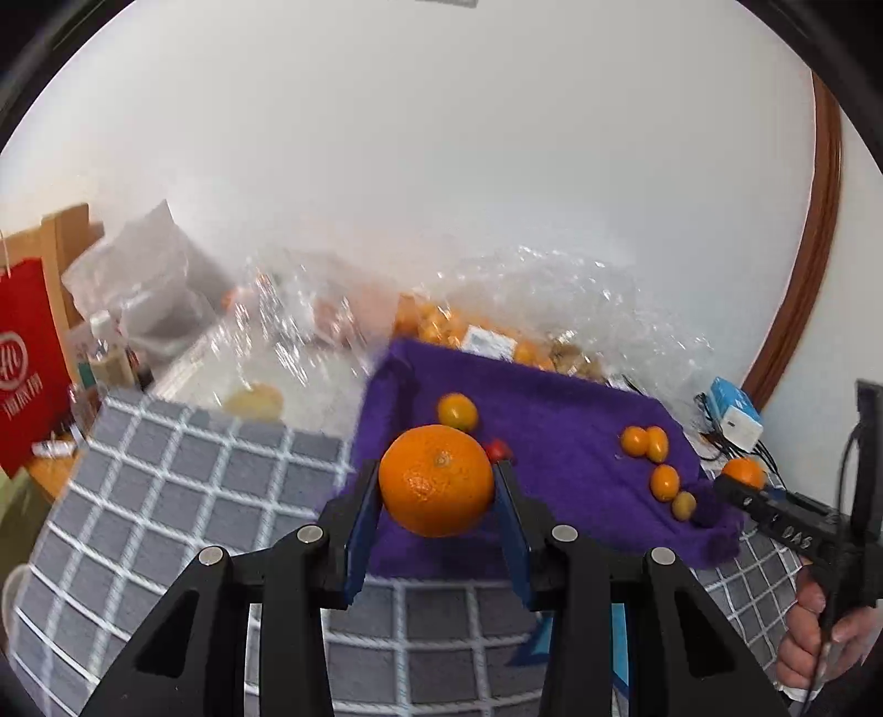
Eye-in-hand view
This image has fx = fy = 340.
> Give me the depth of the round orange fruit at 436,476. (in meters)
Looks like 0.10 m.
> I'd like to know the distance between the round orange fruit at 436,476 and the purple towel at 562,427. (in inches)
They're about 10 in apart.
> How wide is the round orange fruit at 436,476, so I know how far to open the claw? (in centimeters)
Approximately 4 cm.
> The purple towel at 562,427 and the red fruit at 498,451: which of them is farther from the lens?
The more distant is the purple towel.
